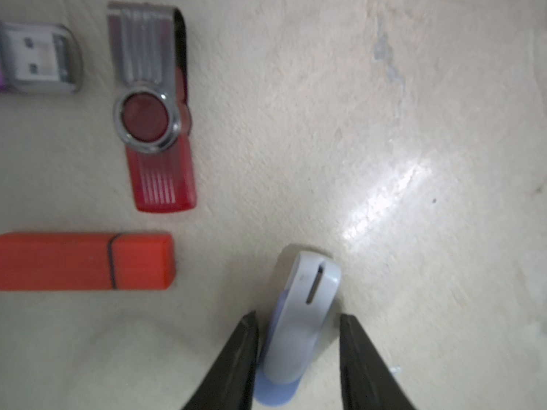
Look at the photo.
In order to align with the orange capped drive at [78, 263], should the arm translate left or right?
Answer: Left for the orange capped drive at [78, 263].
What is the current distance between the fingertips and the red swivel drive at [154, 127]?
Answer: Estimated at 3.3 inches.
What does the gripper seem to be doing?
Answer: Picking up a small object
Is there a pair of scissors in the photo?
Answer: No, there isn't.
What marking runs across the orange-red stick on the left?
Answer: A thin dark line runs across it near one end.
Straight-line distance, gripper fingertips to the pale grey flash drive at [300, 328]?
Answer: 0.5 inches.
I'd like the distance from the camera to the orange capped drive at [78, 263].
Answer: Estimated at 3.0 inches.
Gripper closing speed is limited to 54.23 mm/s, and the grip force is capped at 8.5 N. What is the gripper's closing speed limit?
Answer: The closing speed limit is 54.23 mm/s.
